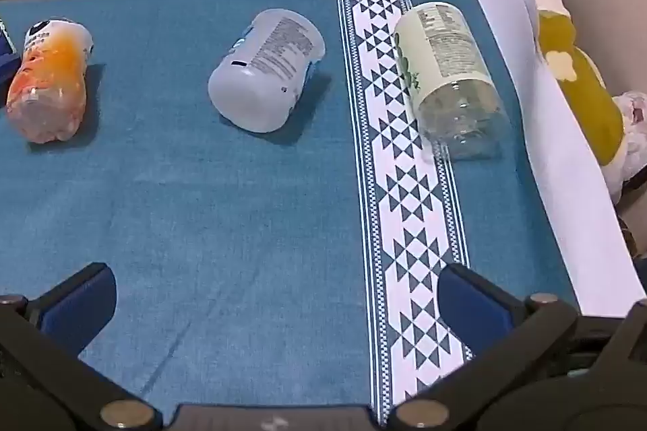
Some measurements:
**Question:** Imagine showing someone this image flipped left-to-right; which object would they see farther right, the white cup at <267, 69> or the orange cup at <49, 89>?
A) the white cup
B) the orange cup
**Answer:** B

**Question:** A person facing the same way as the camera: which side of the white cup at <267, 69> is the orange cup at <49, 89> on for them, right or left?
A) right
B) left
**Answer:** B

